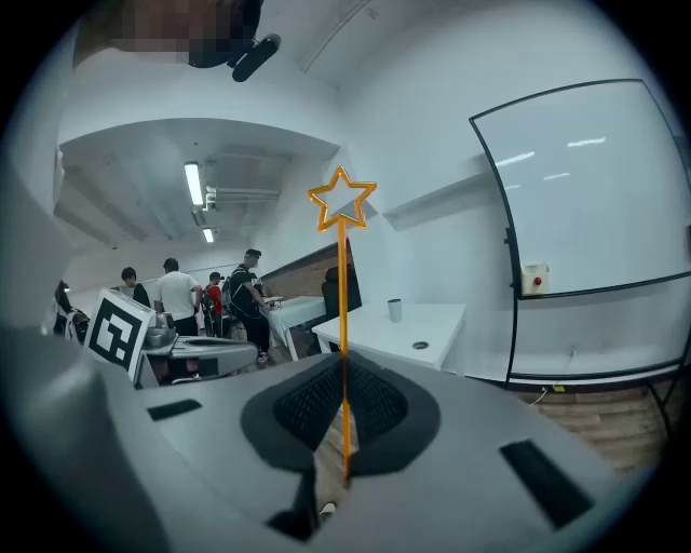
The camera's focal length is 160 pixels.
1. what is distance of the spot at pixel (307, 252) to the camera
227.7 centimeters
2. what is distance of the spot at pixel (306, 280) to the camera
273.9 centimeters
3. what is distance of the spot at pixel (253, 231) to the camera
472.0 centimeters
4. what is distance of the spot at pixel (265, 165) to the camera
226.7 centimeters
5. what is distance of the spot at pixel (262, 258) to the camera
417.0 centimeters
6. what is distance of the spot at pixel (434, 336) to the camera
60.9 centimeters
